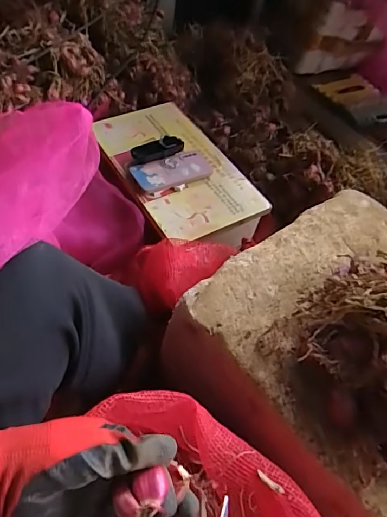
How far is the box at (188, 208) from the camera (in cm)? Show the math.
Endpoints: (117, 115), (239, 246)
Actual size ~ 38.5 cm
Size in pixels = sqrt((239 - 117)**2 + (246 - 115)**2) = 179 px
Focal length ~ 430 px
Distance = focal length * actual size / size in pixels = 430 * 38.5 / 179 = 92.5 cm
